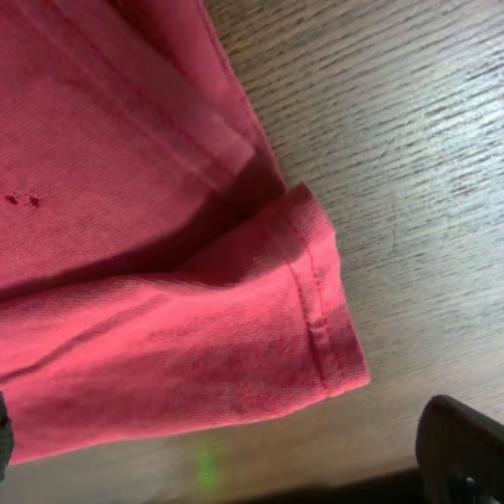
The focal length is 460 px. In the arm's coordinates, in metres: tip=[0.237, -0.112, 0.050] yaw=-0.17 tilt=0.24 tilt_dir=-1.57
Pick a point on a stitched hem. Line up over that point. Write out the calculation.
Stitched hem: at (325, 315)
Spot straight below the gripper: (208, 272)
Gap right in the picture ≈ 0.037 m
Gap up in the picture ≈ -0.018 m
Picture right, in the arm's axes = (cos(yaw), sin(yaw)) = (cos(-0.17), sin(-0.17)) = (0.986, -0.169)
Picture up, in the arm's axes = (-sin(yaw), cos(yaw)) = (0.169, 0.986)
Move = gap right * picture right + gap up * picture up = 0.037 * (0.986, -0.169) + (-0.018) * (0.169, 0.986) = (0.033, -0.024) m
Goal = tip + move = (0.237, -0.112) + (0.033, -0.024) = (0.270, -0.136) m
Length of the move = sqrt(0.033^2 + (-0.024)^2) = 0.041 m
Lined up before the move (within 0.02 m)? 0.041 >= 0.02, so no
